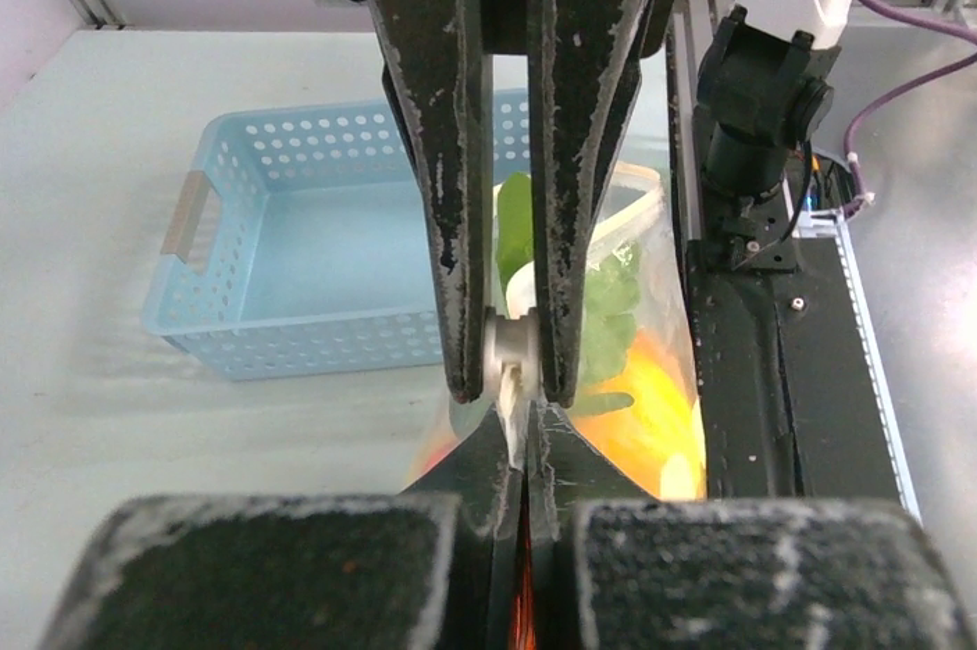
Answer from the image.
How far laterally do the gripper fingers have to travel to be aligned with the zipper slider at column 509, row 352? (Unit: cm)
left: 0.3 centimetres
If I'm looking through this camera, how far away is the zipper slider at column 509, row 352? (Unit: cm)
roughly 10.0 centimetres
